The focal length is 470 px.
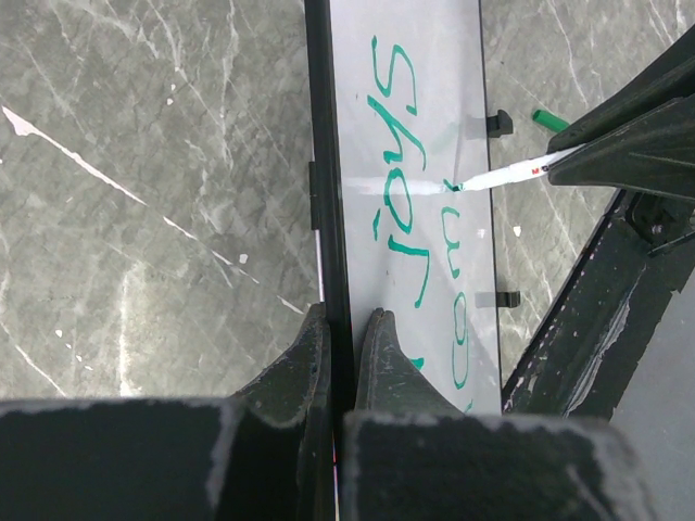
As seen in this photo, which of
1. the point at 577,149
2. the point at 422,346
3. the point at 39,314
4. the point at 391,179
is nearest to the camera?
the point at 391,179

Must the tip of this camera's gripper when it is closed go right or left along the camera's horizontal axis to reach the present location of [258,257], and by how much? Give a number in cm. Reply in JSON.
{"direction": "left", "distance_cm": 6.9}

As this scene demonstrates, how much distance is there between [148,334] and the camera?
33.3 centimetres

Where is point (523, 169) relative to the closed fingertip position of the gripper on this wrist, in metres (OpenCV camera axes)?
(0.085, -0.064, 0.081)

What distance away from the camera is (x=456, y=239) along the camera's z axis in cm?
25.9

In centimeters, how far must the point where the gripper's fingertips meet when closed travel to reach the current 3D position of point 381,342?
3.7

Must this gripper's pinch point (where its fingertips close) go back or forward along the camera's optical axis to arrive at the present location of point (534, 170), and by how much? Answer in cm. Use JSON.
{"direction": "forward", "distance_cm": 7.9}

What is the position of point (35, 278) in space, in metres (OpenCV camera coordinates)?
(-0.202, 0.012, 0.315)

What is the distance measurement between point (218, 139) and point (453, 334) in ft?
0.726

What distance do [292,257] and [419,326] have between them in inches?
7.44

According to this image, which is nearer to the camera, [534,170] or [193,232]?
[534,170]

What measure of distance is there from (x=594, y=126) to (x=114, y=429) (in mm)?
230

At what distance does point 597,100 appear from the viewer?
0.451m

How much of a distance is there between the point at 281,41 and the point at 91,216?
0.186 meters

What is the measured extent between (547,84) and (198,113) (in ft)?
1.038

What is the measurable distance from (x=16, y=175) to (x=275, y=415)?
0.322 m

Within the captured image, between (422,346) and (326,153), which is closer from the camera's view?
(326,153)

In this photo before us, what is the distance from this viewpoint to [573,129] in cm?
21.5

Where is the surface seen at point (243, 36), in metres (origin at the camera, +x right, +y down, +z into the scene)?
(-0.076, -0.166, 0.352)

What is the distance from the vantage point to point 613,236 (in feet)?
1.485

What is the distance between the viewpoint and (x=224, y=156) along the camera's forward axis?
13.68 inches

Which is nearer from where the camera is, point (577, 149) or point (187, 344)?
point (577, 149)

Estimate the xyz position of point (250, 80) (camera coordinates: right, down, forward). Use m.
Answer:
(-0.071, -0.133, 0.353)

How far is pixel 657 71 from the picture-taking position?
187 millimetres

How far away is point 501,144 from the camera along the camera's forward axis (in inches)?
16.45

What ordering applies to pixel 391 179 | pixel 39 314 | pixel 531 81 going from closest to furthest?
1. pixel 391 179
2. pixel 39 314
3. pixel 531 81

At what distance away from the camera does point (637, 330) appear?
46.2 centimetres
